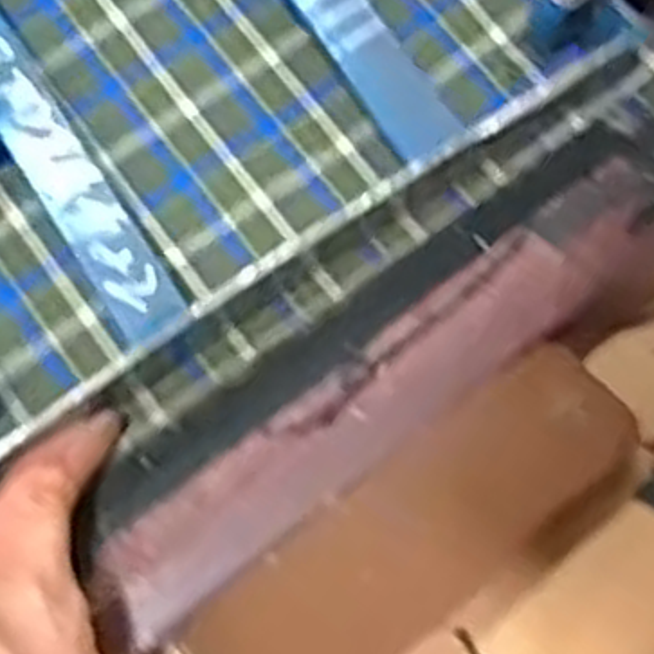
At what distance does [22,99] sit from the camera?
1.215 ft

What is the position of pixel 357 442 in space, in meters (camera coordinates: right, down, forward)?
(0.009, 0.034, 0.390)

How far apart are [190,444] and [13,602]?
0.269 feet

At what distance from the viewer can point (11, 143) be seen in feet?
1.210

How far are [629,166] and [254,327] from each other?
0.133 m

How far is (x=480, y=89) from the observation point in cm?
40.5

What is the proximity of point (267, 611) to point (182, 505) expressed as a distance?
0.039 m

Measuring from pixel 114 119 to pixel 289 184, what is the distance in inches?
2.34

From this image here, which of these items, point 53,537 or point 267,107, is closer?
point 53,537

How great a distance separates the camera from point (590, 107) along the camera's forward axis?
40.6cm

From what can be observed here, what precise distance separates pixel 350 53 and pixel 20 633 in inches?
7.35

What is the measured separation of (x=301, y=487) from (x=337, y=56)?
129 mm

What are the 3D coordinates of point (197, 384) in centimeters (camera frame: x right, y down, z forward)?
(-3.9, 1.7, 38.0)

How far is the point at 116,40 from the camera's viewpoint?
15.86 inches

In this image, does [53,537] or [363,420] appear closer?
[53,537]

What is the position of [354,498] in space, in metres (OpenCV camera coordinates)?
(0.008, 0.050, 0.387)

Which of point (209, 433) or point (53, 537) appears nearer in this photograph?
point (53, 537)

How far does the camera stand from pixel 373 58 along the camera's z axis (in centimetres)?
37.8

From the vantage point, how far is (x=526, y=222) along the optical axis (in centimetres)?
41.0

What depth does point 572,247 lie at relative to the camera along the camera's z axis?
0.408m

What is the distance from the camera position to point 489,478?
0.390 metres
